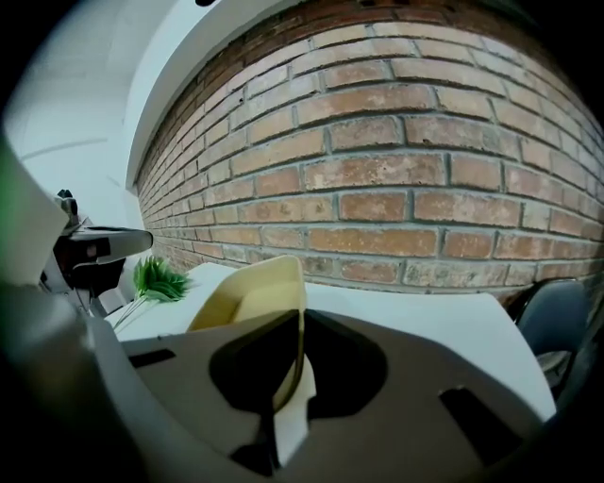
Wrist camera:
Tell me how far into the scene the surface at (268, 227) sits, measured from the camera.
31.0 centimetres or so.
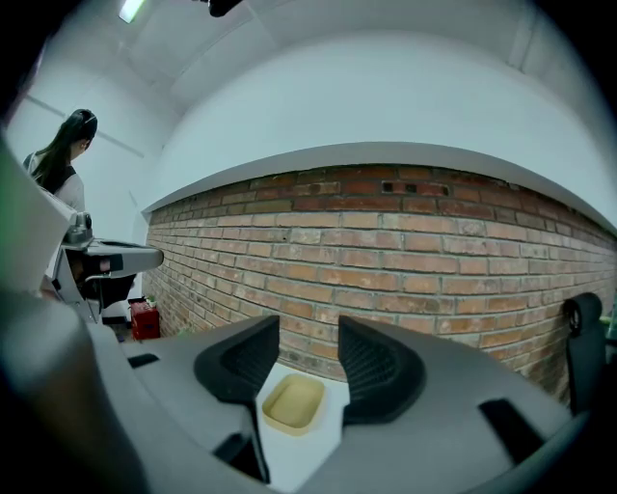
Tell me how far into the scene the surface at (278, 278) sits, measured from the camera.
48.0 centimetres or so.
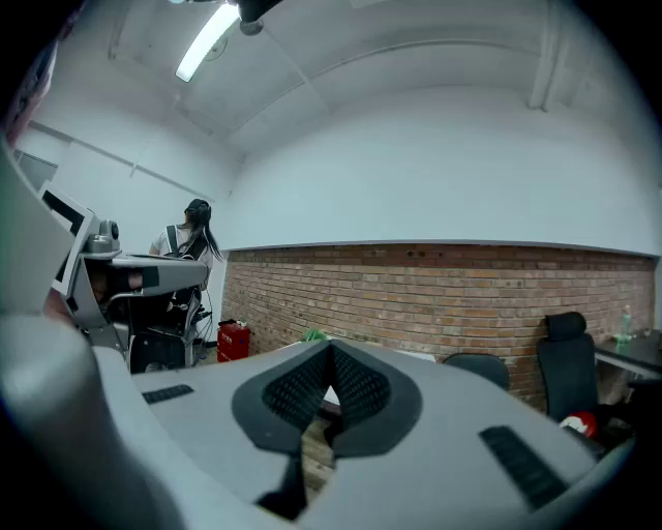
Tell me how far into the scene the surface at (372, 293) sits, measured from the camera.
100.6 centimetres or so.
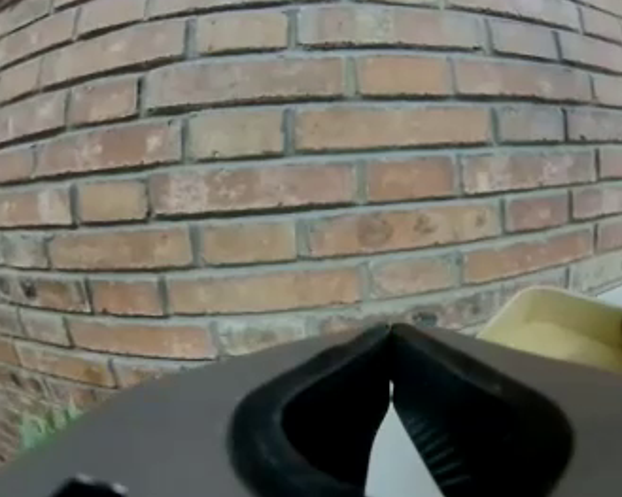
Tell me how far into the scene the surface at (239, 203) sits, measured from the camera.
30.8 centimetres or so.
